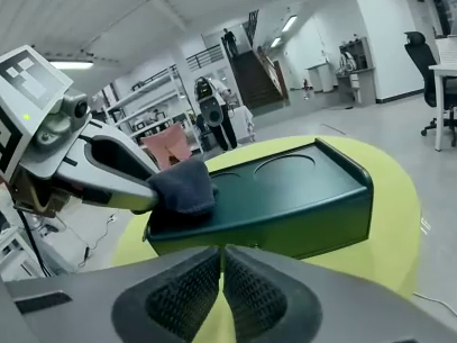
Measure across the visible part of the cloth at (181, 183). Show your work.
Real size ≈ 6.3 cm
Endpoints: (175, 164), (192, 218)
Size in the image = √((192 - 175)² + (218 - 164)²) = 57 px
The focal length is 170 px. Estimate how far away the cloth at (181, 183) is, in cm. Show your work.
Distance from the camera = focal length × real size / size in the image = 170 × 6.3 / 57 = 18.8 cm
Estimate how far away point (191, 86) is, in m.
3.652
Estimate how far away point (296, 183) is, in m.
0.188
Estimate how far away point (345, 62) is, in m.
2.738
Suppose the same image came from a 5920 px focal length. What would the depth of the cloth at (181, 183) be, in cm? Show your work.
Distance from the camera = focal length × real size / size in the image = 5920 × 6.3 / 57 = 654.3 cm
